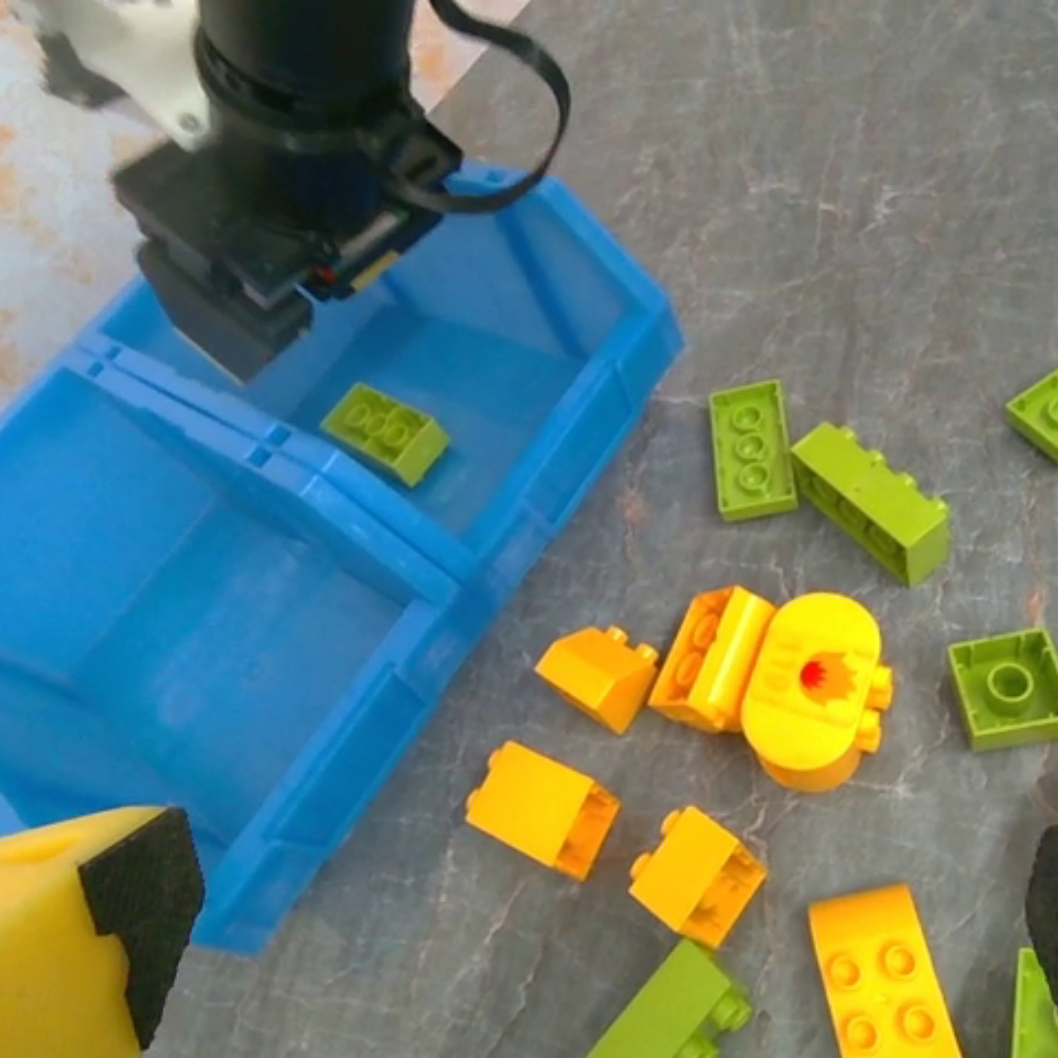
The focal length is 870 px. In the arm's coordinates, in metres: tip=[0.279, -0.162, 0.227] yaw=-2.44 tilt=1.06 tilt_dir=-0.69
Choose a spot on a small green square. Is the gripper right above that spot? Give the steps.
Small green square: at (1008, 677)
Where the gripper would land: (829, 1009)
Offset right in the image: about 0.070 m
Offset up in the image: about 0.094 m
Image right, in the arm's axes = (cos(yaw), sin(yaw)) = (cos(-2.44), sin(-2.44)) = (-0.764, -0.645)
Image up, in the arm's axes = (-sin(yaw), cos(yaw)) = (0.645, -0.764)
Move = offset right * image right + offset up * image up = 0.070 * (-0.764, -0.645) + 0.094 * (0.645, -0.764) = (0.007, -0.117) m
Target = tip + move = (0.279, -0.162) + (0.007, -0.117) = (0.286, -0.279) m
Distance to move = sqrt(0.007^2 + (-0.117)^2) = 0.117 m
Lined up (within 0.02 m)? 0.117 >= 0.02, so no
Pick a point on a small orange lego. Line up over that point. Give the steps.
Small orange lego: at (699, 880)
Where the gripper would land: (829, 1009)
Offset right in the image: about -0.030 m
Offset up in the image: about 0.032 m
Image right, in the arm's axes = (cos(yaw), sin(yaw)) = (cos(-2.44), sin(-2.44)) = (-0.764, -0.645)
Image up, in the arm's axes = (-sin(yaw), cos(yaw)) = (0.645, -0.764)
Move = offset right * image right + offset up * image up = -0.030 * (-0.764, -0.645) + 0.032 * (0.645, -0.764) = (0.044, -0.005) m
Target = tip + move = (0.279, -0.162) + (0.044, -0.005) = (0.323, -0.167) m
Distance to move = sqrt(0.044^2 + (-0.005)^2) = 0.044 m
Lined up to begin with (within 0.02 m)? 0.044 >= 0.02, so no
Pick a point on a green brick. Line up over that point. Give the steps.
Green brick: at (876, 505)
Where the gripper would land: (829, 1009)
Offset right in the image: about 0.040 m
Offset up in the image: about 0.160 m
Image right, in the arm's axes = (cos(yaw), sin(yaw)) = (cos(-2.44), sin(-2.44)) = (-0.764, -0.645)
Image up, in the arm's axes = (-sin(yaw), cos(yaw)) = (0.645, -0.764)
Move = offset right * image right + offset up * image up = 0.040 * (-0.764, -0.645) + 0.160 * (0.645, -0.764) = (0.073, -0.148) m
Target = tip + move = (0.279, -0.162) + (0.073, -0.148) = (0.352, -0.310) m
Distance to move = sqrt(0.073^2 + (-0.148)^2) = 0.165 m
Lined up to begin with (within 0.02 m)? 0.165 >= 0.02, so no
